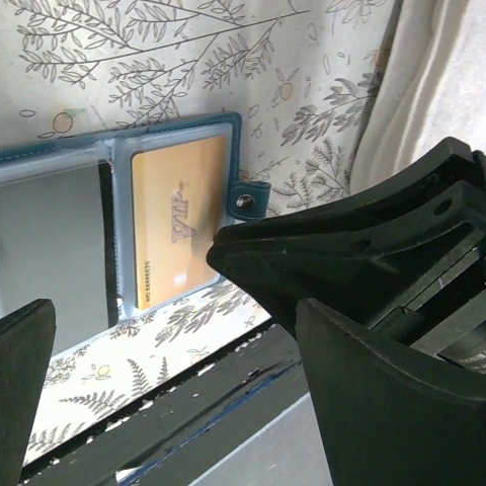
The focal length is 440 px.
From the viewpoint of this photo, the gold card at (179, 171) is 20.9 centimetres away.
